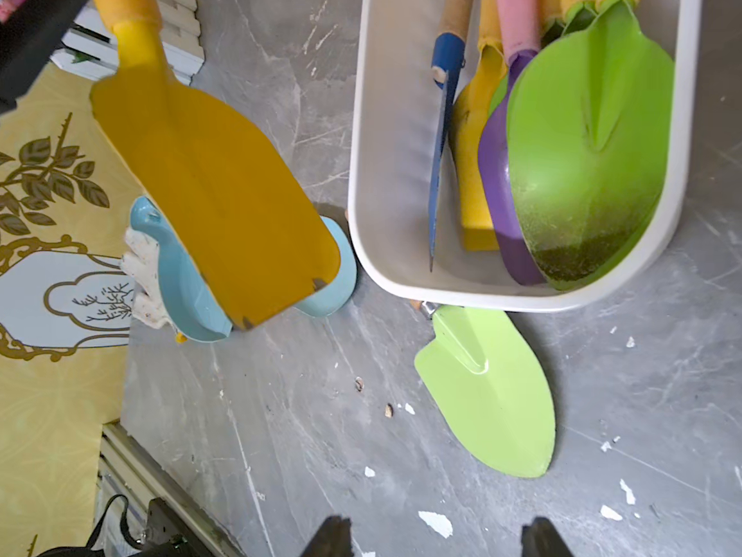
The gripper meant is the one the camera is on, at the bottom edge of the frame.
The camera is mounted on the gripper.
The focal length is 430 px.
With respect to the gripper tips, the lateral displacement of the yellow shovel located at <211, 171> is 76 millimetres to the left.
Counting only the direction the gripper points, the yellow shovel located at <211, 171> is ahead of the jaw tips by 89 millimetres.
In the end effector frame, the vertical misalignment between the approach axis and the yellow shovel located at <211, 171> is 56 millimetres up.
